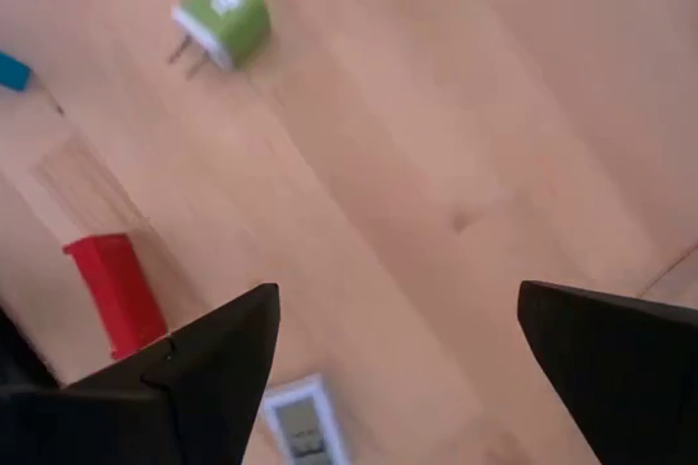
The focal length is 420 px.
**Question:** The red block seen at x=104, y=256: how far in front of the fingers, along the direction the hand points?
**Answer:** About 3.8 inches.

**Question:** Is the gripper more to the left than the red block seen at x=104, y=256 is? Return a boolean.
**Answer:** False

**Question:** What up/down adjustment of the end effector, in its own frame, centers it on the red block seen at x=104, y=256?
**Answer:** 1.2 inches down.

